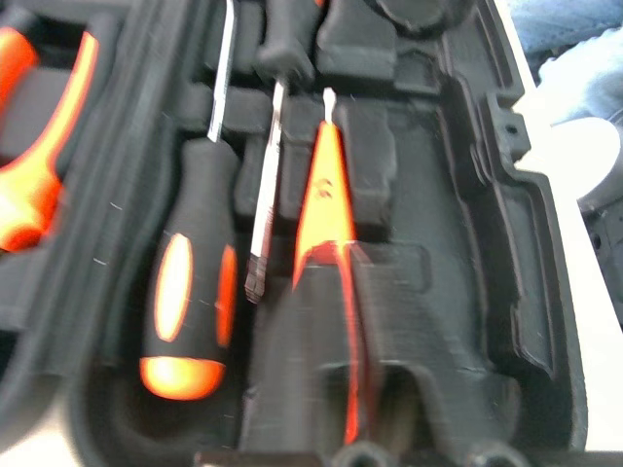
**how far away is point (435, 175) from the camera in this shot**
around 0.158m

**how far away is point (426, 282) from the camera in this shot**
around 0.138m

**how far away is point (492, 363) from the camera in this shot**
around 0.126m

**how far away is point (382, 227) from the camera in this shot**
around 0.135m

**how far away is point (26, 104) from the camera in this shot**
around 0.137m

